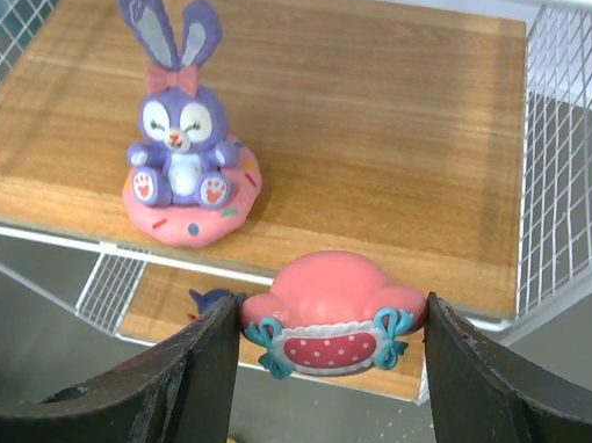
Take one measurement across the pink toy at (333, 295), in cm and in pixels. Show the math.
Physical span ≈ 3.7 cm
Endpoints: (331, 252), (338, 374)
Apparent span = √((338 − 331)² + (374 − 252)²) = 122 px
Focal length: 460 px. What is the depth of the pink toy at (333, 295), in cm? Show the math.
Depth = focal length × physical span / apparent span = 460 × 3.7 / 122 = 14.0 cm
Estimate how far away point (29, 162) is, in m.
0.230
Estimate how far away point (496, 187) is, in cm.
22.6
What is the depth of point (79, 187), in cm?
22.4
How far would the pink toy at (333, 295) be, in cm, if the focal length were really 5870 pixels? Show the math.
Depth = focal length × physical span / apparent span = 5870 × 3.7 / 122 = 178.0 cm
